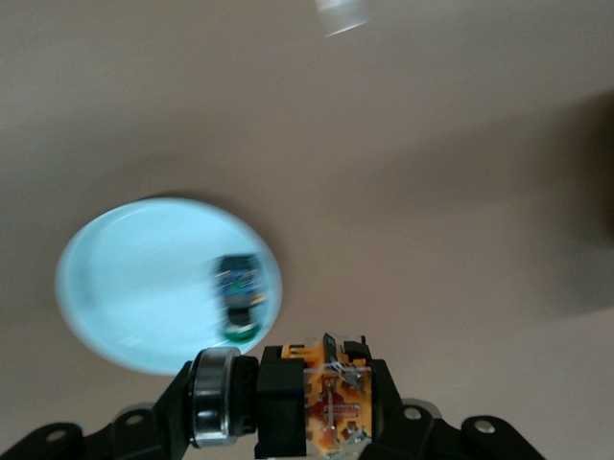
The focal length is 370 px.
### What's the distance to pixel (18, 114) from the camera position, in cm? A rough figure will do. Number only.
27

### Along the viewing direction, how far away is pixel (80, 269), in cm? A rough figure will do. Number only.
32

### camera to pixel (545, 103) distance pls
I need it in cm. A rough figure will do. Number only.
32

### Need depth of pixel (523, 234) from the camera. I need it in cm. A rough figure will do. Number only.
38

